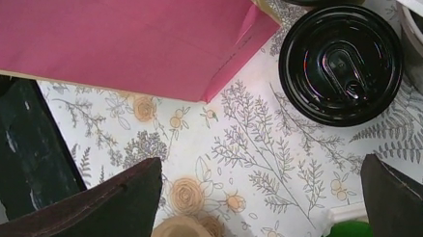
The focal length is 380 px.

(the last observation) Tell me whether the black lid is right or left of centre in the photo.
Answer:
right
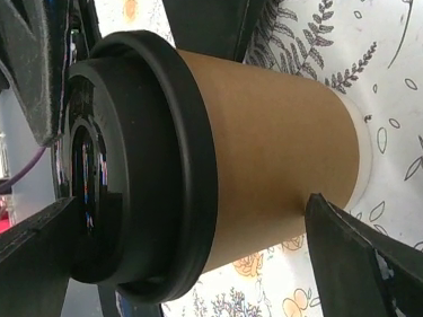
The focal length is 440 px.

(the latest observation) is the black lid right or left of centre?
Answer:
left
